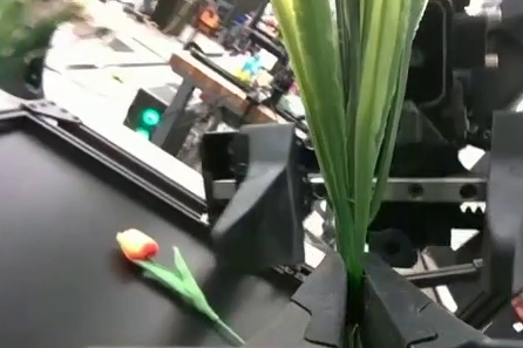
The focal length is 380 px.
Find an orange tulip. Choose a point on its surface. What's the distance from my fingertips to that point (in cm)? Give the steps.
Where the fingertips would meet: pixel (352, 273), depth: about 11.0 cm
Orange tulip: pixel (138, 245), depth: about 44.0 cm
Ahead = object depth - fingertip depth = 44.0 - 11.0 = 33.0 cm
Right of the fingertips: about -21.7 cm
Down from the fingertips: about 2.6 cm
Total distance = sqrt(ahead^2 + right^2 + down^2) = sqrt(33.0^2 + (-21.7)^2 + 2.6^2) = 39.6 cm
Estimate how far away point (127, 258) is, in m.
0.444
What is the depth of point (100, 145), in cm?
58.4
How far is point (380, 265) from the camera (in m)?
0.094
